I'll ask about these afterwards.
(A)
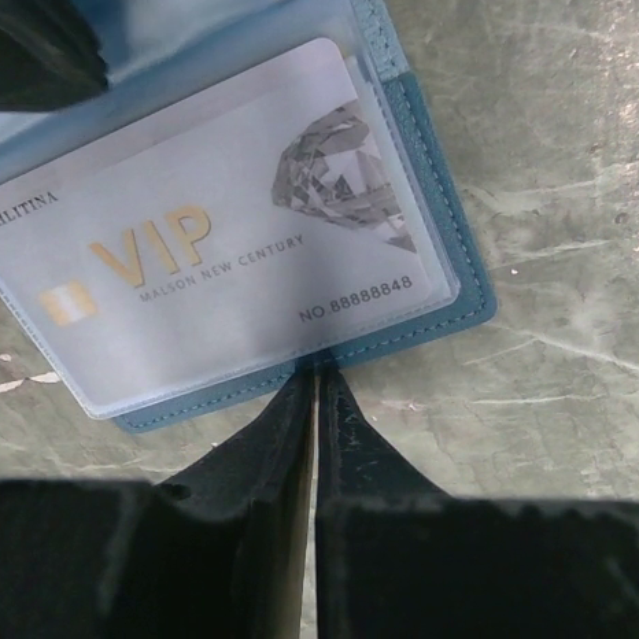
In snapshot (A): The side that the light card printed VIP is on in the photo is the left.
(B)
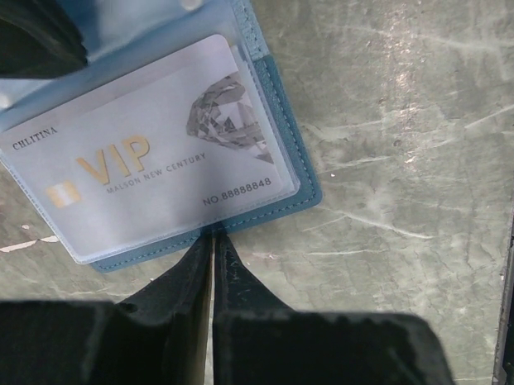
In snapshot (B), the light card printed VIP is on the left.
